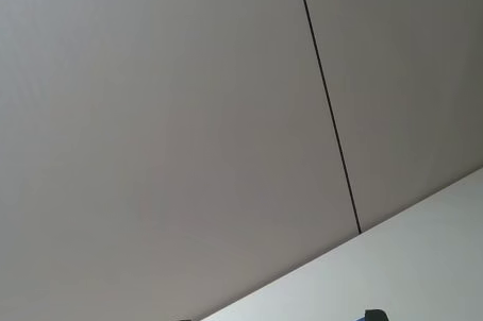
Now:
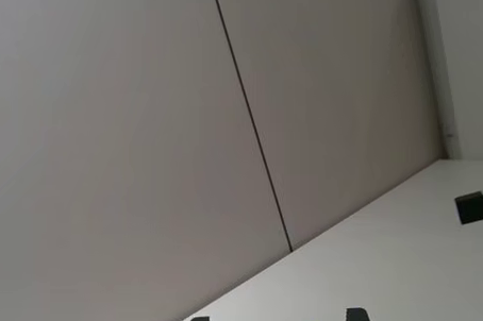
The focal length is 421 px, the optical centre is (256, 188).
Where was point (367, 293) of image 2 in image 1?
[439, 285]
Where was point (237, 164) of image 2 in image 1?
[310, 143]
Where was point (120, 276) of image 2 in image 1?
[193, 250]
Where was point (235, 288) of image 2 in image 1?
[302, 267]
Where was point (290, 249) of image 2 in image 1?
[359, 230]
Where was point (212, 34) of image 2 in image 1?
[290, 9]
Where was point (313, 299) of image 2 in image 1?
[381, 285]
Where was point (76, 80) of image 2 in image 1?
[156, 59]
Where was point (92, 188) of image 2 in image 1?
[169, 165]
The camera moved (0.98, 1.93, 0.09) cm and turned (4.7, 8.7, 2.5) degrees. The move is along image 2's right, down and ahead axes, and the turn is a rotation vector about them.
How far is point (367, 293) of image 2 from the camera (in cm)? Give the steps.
In image 1: (439, 285)
Lens distortion: small
Corrected for the turn = (439, 285) rotated by (-4.7, -8.7, -2.5) degrees = (375, 309)
Disparity in y = 309 - 293 = 16 px
Pixels from centre = 309 - 188 = 121 px
Depth = (focal length * move down - pixels from centre * move ahead) / disparity = (421 * 1.93 - 121 * 0.09) / 16 = (812.53 - 10.89) / 16 = 801.64 / 16 = 50.1 cm
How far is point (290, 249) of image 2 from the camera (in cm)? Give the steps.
In image 1: (359, 230)
Lens distortion: small
Corrected for the turn = (359, 230) rotated by (-4.7, -8.7, -2.5) degrees = (296, 261)
Disparity in y = 261 - 249 = 12 px
Pixels from centre = 261 - 188 = 73 px
Depth = (focal length * move down - pixels from centre * move ahead) / disparity = (421 * 1.93 - 73 * 0.09) / 12 = (812.53 - 6.57) / 12 = 805.96 / 12 = 67.2 cm
